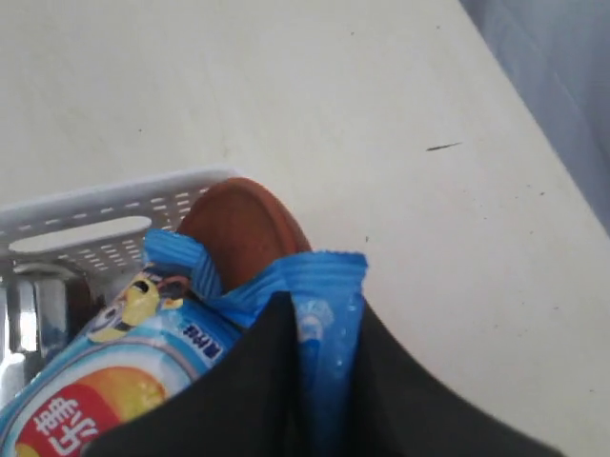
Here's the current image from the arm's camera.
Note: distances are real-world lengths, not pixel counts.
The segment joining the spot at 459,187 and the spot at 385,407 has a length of 9.5 inches.
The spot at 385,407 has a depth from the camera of 2.7 inches.
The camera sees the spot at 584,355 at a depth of 10.7 inches.
